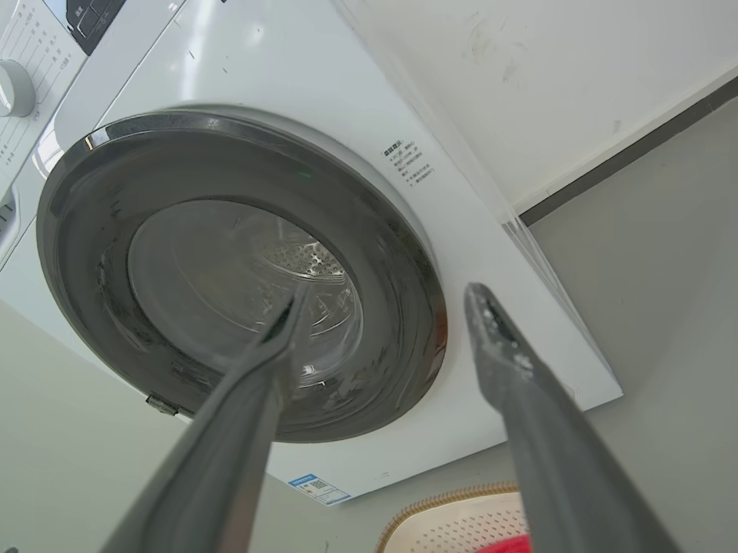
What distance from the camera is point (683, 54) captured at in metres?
0.75

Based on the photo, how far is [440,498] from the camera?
50.1cm

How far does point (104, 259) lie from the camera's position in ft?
1.50

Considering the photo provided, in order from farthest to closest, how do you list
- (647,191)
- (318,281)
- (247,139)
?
(647,191)
(318,281)
(247,139)

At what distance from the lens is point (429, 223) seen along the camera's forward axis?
40.9cm

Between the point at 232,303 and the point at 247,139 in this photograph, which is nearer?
the point at 247,139

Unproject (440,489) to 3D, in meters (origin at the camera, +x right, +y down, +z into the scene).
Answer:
(0.130, 0.387, 0.679)

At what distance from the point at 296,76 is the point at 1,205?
41.1 centimetres

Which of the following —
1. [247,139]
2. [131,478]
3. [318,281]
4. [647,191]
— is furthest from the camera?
[131,478]

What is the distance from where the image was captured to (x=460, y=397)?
56.9 centimetres

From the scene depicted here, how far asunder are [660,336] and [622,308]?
0.09 metres

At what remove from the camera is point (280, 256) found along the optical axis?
505 millimetres

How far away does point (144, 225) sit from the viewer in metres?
0.44

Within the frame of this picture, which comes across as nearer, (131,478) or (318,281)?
(318,281)

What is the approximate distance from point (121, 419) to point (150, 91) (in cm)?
121.4

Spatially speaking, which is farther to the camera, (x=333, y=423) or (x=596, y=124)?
(x=596, y=124)

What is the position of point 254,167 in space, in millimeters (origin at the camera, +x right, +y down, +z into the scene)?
(-105, -100, 350)

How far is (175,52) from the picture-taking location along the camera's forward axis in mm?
343

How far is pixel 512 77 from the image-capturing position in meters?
0.83

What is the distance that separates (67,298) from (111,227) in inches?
5.49

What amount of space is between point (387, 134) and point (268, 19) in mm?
139

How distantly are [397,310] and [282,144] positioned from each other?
21.1cm

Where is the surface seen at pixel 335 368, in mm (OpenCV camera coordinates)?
(-47, 129, 534)
